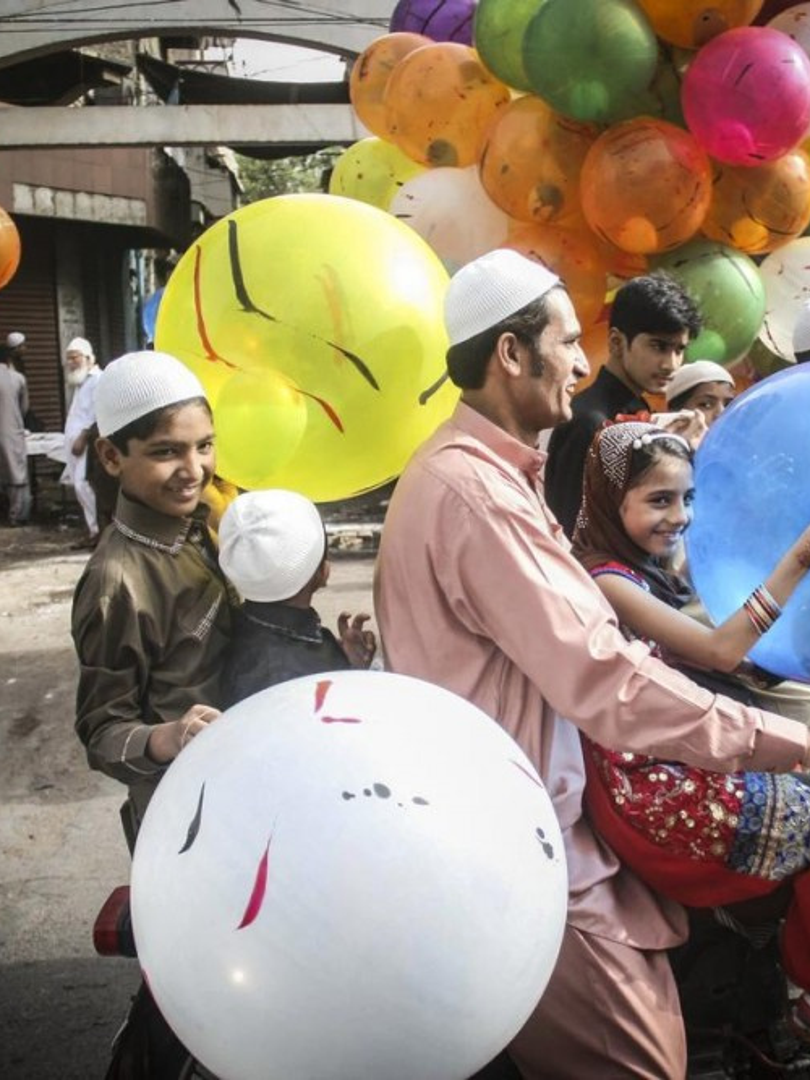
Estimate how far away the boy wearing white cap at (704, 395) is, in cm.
407.0
